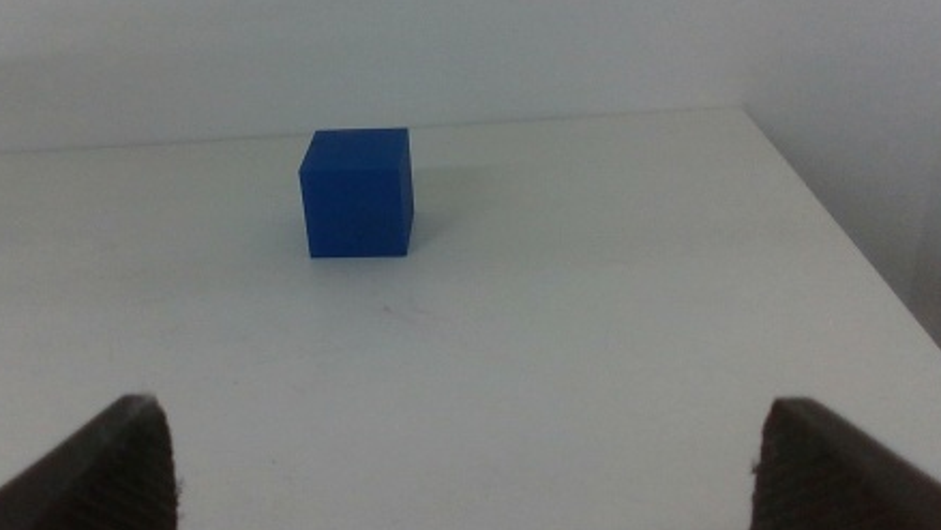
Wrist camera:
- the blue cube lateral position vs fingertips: Left 36mm.
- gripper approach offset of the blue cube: 347mm.
